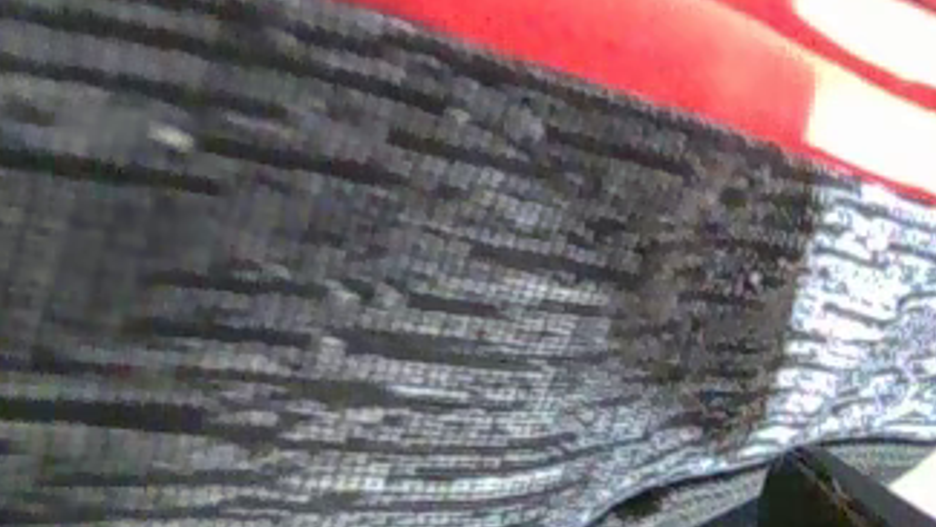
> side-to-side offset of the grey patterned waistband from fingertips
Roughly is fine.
Left: 13 millimetres
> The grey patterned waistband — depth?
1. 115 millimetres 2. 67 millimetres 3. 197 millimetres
2
